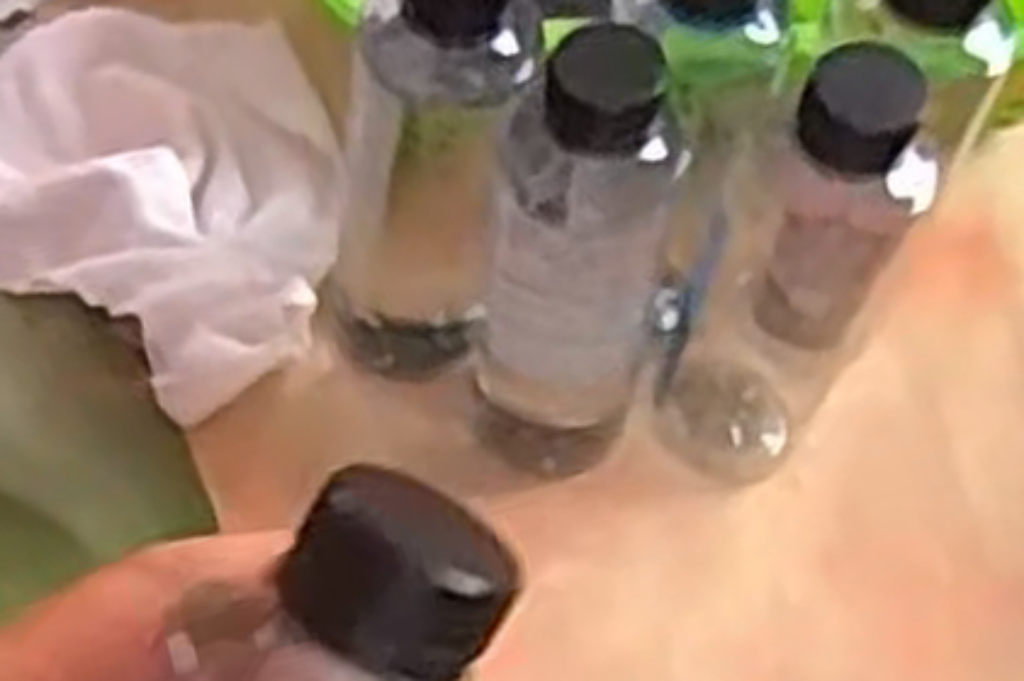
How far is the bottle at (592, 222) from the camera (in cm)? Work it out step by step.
Opposite edges: (621, 22), (529, 473)
Physical size ~ 14.0 cm
Size in pixels = sqrt((621 - 529)**2 + (473 - 22)**2) = 460 px
Focal length ~ 1910 px
Depth = focal length * physical size / size in pixels = 1910 * 14.0 / 460 = 58.1 cm
